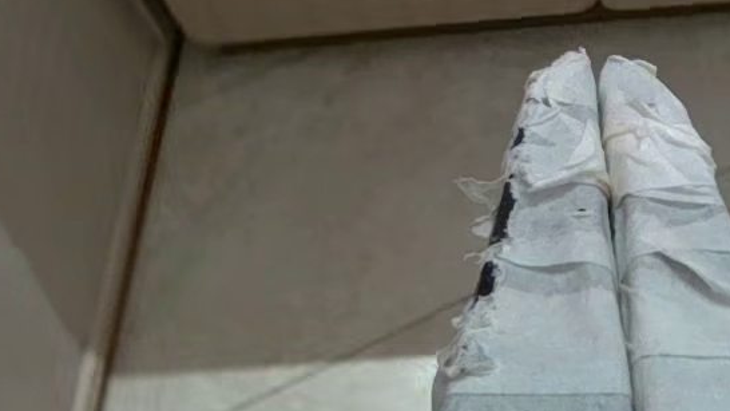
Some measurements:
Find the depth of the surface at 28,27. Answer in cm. 72.8
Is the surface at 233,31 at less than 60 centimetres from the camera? No.
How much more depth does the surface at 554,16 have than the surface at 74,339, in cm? 13.0
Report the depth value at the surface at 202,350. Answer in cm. 81.5
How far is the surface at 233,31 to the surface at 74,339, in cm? 33.4
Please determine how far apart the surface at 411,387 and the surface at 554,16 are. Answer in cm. 42.0
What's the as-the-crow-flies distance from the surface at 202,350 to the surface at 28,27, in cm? 30.6
